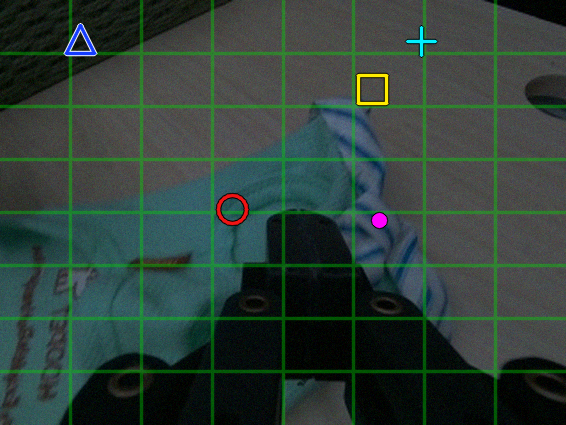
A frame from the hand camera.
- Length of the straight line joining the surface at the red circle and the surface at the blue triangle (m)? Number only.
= 0.216
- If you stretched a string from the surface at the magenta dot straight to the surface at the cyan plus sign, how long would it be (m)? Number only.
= 0.216
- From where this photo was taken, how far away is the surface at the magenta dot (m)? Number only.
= 0.171
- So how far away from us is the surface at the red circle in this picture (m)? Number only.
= 0.214
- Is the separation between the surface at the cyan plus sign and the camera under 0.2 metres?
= No
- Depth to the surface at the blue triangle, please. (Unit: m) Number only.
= 0.304
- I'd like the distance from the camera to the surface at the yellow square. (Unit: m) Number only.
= 0.286
